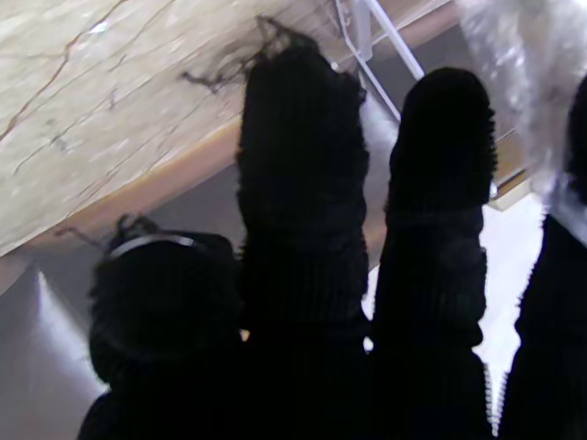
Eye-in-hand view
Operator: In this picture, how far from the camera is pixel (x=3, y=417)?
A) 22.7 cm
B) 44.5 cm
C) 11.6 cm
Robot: B
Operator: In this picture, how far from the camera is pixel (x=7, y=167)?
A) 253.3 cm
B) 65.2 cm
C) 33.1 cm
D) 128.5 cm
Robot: C
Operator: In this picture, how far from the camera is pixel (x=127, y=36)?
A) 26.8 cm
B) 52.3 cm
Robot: A
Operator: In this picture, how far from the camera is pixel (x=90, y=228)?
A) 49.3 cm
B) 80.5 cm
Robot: A
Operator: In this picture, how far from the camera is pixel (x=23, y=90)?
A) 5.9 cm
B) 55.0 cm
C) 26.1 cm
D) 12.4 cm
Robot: C
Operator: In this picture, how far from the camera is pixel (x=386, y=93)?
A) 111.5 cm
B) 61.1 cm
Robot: B
